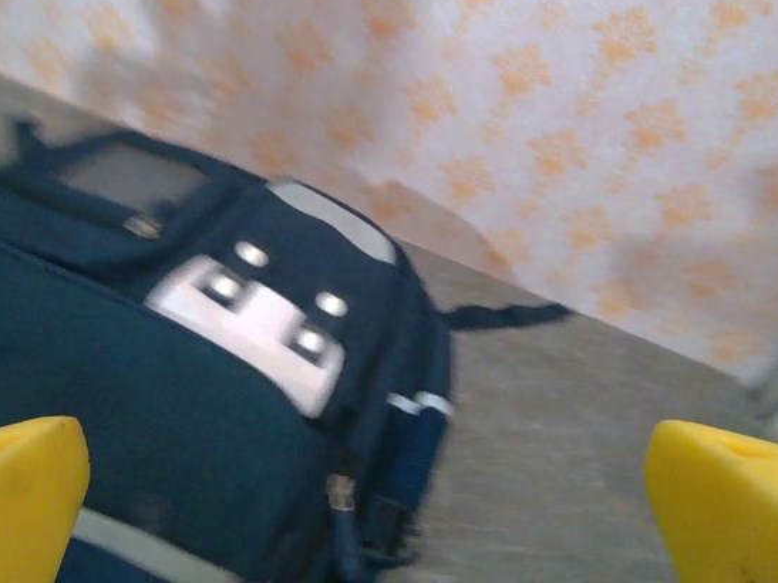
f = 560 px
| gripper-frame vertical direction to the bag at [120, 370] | Down |
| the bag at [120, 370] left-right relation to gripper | Left |
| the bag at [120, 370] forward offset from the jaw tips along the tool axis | 14.5 centimeters |
